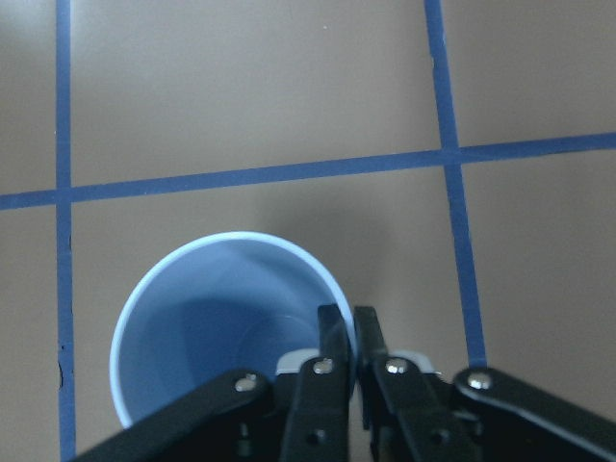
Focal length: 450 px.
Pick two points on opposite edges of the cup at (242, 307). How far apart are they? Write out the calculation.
Actual size ≈ 8.1 cm
Edges: (111, 349), (333, 278)
Apparent size = √((333 - 111)² + (349 - 278)²) = 233 px
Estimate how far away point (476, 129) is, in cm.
26.6
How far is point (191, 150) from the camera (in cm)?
27.9
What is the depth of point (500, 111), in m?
0.27
